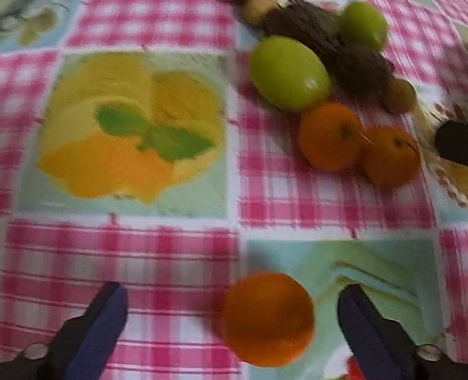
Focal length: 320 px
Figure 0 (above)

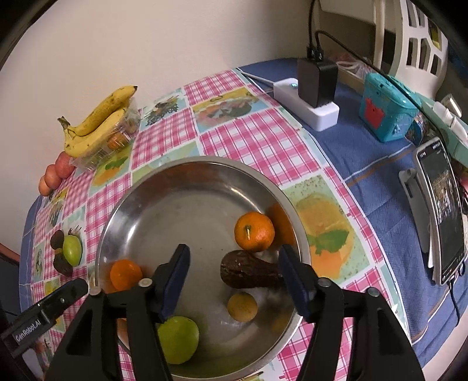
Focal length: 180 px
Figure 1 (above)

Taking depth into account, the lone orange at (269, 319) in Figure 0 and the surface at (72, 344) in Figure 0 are 69 mm apart.
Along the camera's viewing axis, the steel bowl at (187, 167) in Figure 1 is 198 mm out.
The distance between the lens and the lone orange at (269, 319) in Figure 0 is 111 mm.
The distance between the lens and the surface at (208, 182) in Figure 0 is 164 mm.
